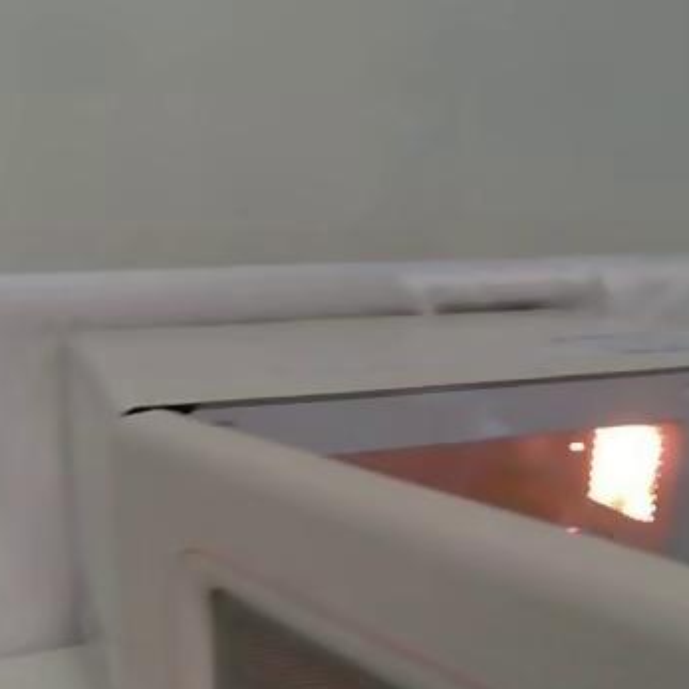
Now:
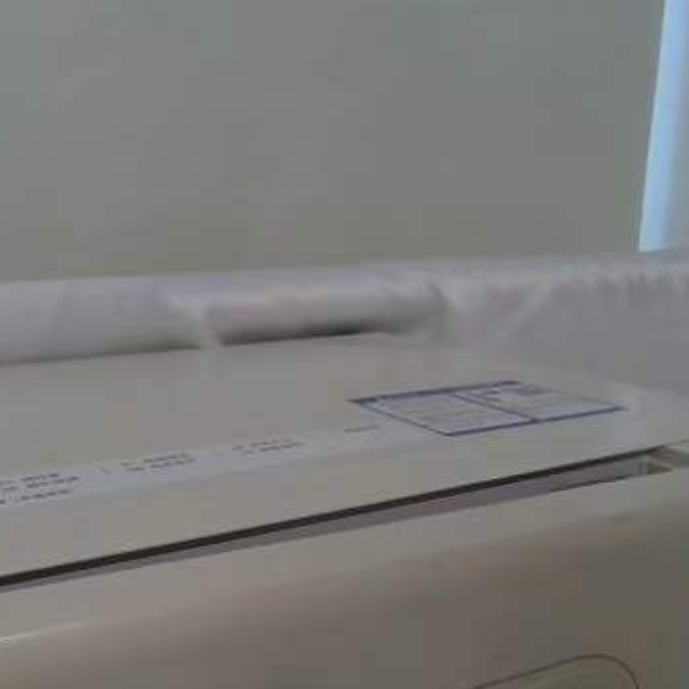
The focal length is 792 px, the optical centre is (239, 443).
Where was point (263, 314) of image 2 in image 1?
[467, 293]
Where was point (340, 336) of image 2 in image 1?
[523, 311]
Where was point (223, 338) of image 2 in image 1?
[437, 308]
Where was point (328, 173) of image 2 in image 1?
[512, 189]
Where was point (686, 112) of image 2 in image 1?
out of view
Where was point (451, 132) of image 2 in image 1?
[612, 154]
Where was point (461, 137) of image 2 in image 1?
[621, 159]
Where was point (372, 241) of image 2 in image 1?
[543, 242]
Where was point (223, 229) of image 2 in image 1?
[430, 231]
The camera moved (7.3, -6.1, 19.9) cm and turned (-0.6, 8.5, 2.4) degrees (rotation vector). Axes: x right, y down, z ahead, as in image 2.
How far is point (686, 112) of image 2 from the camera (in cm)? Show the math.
In image 1: out of view, so can't triangulate
Estimated depth ≈ 81.6 cm
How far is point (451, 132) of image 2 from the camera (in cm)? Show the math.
In image 1: (612, 154)
Lens distortion: small
Corrected for the turn = (612, 154) rotated by (0.6, -8.5, -2.4) degrees = (466, 148)
Shift in y = 148 - 132 = 16 px
Pixels from centre = 148 - 443 = -295 px
Depth = (focal length × move down - pixels from centre × move ahead) / shift = (792 × (-6.1) - (-295) × 19.9) / 16 = (-4831.2 - (-5870.5)) / 16 = 1039.3 / 16 = 65.0 cm
